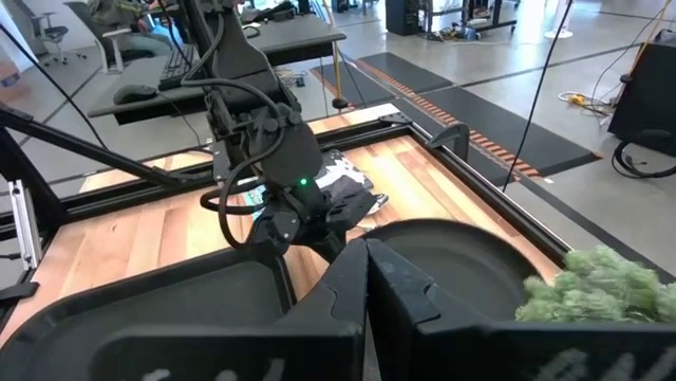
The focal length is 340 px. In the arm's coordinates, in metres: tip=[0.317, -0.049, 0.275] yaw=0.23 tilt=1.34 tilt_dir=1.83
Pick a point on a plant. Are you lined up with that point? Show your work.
Plant: at (606, 290)
Spot straight below the gripper: below the picture
Offset right in the picture ≈ 0.182 m
Offset up in the picture ≈ 0.096 m
Picture right, in the arm's axes = (cos(yaw), sin(yaw)) = (cos(0.23), sin(0.23)) = (0.974, 0.228)
Picture up, in the arm's axes = (-sin(yaw), cos(yaw)) = (-0.228, 0.974)
Move = offset right * picture right + offset up * picture up = 0.182 * (0.974, 0.228) + 0.096 * (-0.228, 0.974) = (0.155, 0.135) m
Goal = tip + move = (0.317, -0.049) + (0.155, 0.135) = (0.472, 0.086) m
Length of the move = sqrt(0.155^2 + 0.135^2) = 0.206 m
Lined up (within 0.02 m)? 0.206 >= 0.02, so no
